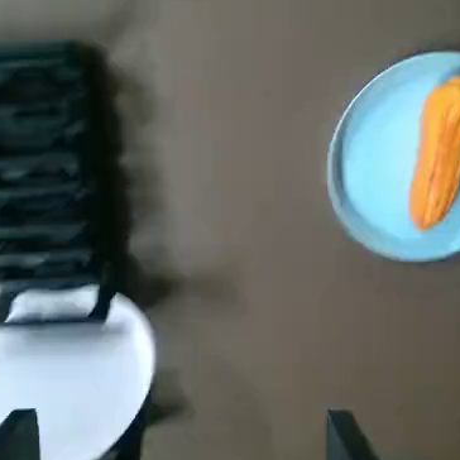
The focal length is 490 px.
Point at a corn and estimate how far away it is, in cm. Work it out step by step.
Pixel: (445, 151)
Edges: (428, 229), (459, 76)
Apparent size = √((459 - 428)² + (229 - 76)²) = 156 px
Actual size ≈ 13.4 cm
Distance from the camera = focal length × actual size / apparent size = 490 × 13.4 / 156 = 42.1 cm
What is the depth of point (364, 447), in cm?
11.7
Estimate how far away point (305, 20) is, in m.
0.414
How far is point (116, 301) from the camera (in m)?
0.448
